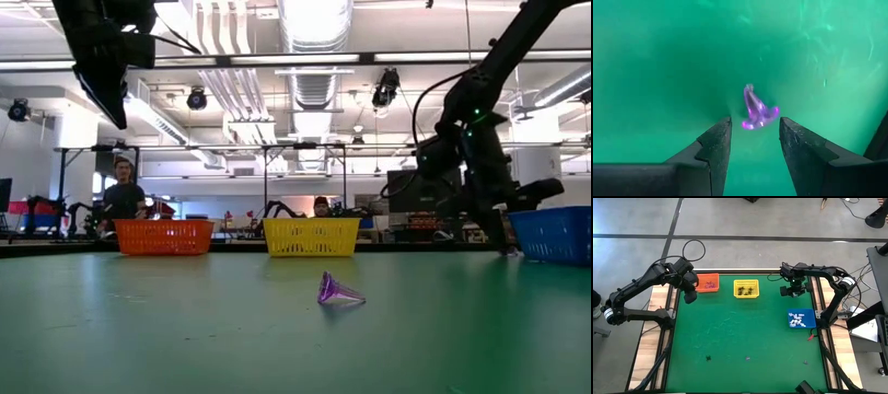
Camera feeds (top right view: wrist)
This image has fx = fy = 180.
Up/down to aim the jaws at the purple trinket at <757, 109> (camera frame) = up
